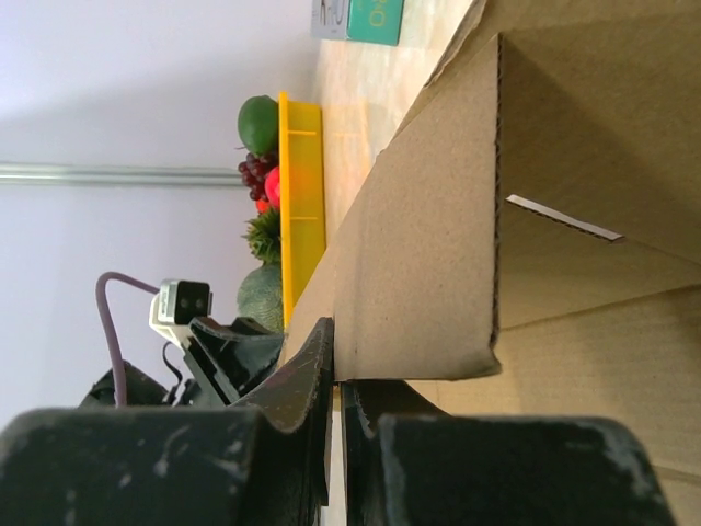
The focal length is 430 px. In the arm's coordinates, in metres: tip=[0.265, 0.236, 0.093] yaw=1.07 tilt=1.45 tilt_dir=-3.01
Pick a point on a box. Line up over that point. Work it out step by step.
Box: at (364, 21)
Spot straight below the gripper: (568, 322)
Gap right in the picture ≈ -0.141 m
Gap up in the picture ≈ 0.207 m
Picture right, in the arm's axes = (cos(yaw), sin(yaw)) = (cos(1.07), sin(1.07)) = (0.480, 0.877)
Picture up, in the arm's axes = (-sin(yaw), cos(yaw)) = (-0.877, 0.480)
Move = gap right × picture right + gap up × picture up = -0.141 × (0.480, 0.877) + 0.207 × (-0.877, 0.480) = (-0.249, -0.024) m
New position = tip + move = (0.265, 0.236) + (-0.249, -0.024) = (0.016, 0.212) m
Distance to move = √((-0.249)² + (-0.024)²) = 0.250 m
Already lined up (within 0.02 m)? 0.250 ≥ 0.02, so no
